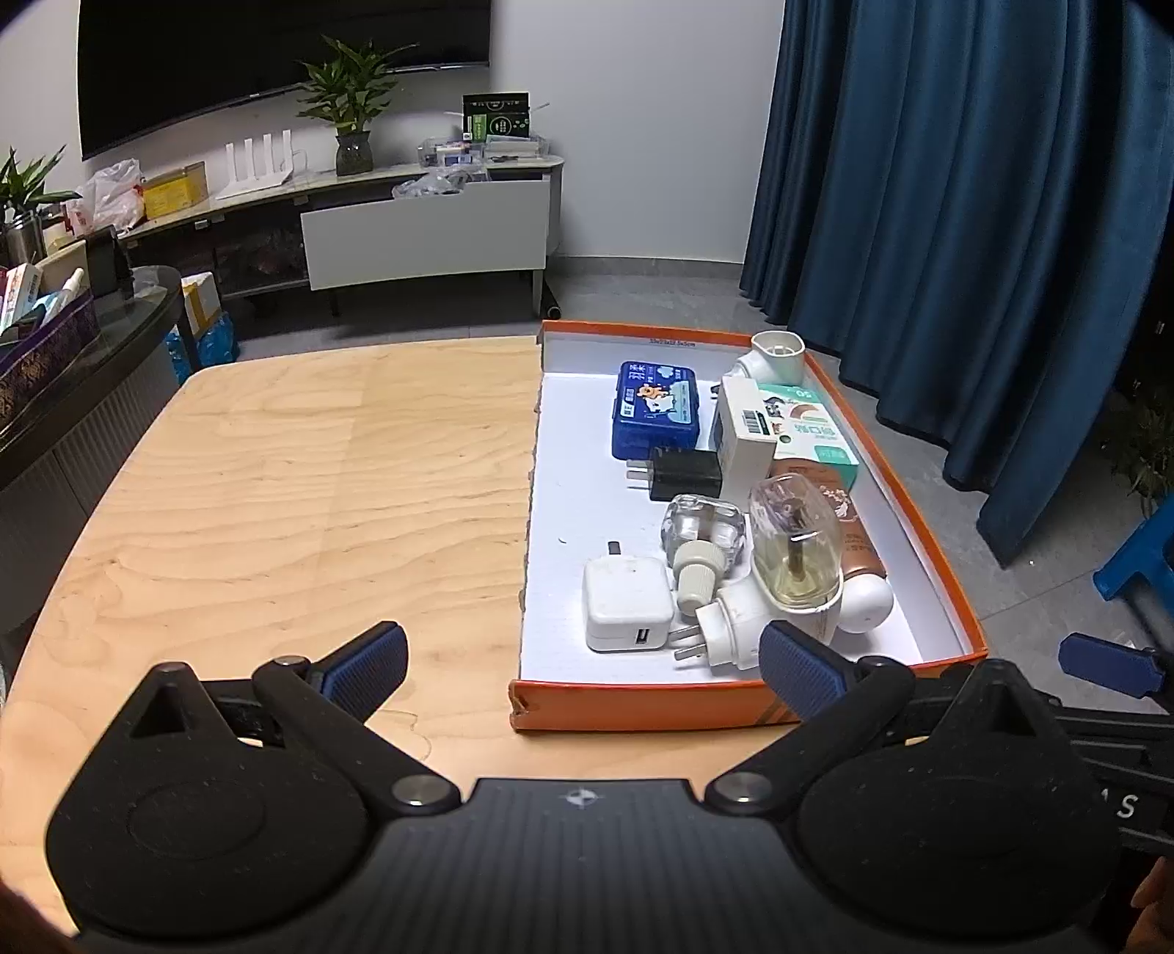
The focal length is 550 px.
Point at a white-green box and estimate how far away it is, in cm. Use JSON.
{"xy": [805, 428], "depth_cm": 36.7}
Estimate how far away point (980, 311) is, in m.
0.904
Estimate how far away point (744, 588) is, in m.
0.236
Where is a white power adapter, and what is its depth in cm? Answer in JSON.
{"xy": [629, 604], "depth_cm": 25.0}
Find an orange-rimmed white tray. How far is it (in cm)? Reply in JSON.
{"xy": [585, 505], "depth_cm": 34.1}
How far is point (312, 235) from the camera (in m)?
1.076
